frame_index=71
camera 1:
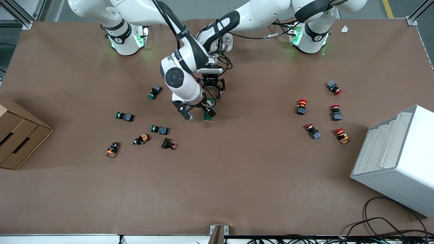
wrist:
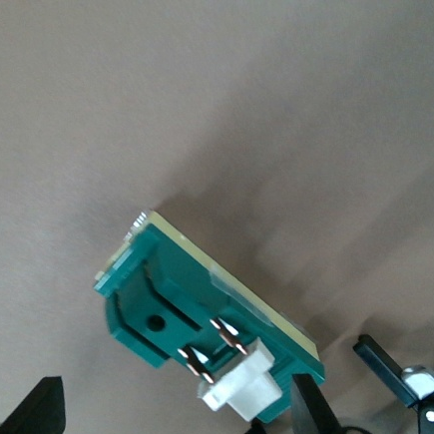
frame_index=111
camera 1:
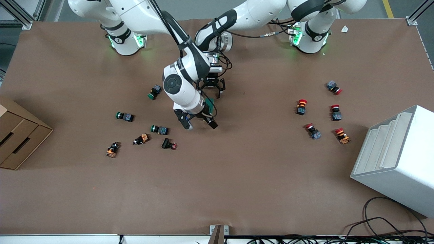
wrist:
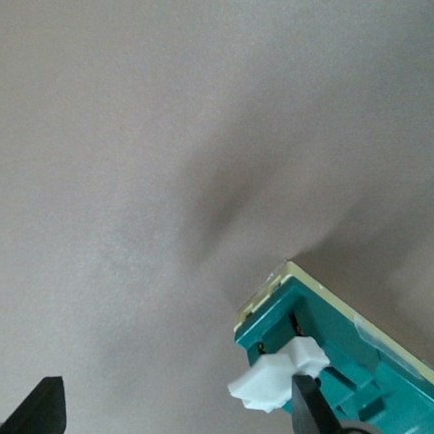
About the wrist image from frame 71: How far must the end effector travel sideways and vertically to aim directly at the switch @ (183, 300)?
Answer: Right: 0 centimeters / up: 4 centimeters.
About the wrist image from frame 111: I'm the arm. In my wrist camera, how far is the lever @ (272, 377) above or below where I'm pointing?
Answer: Up: 1 centimeter.
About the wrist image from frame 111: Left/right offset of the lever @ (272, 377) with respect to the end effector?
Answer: Right: 4 centimeters.
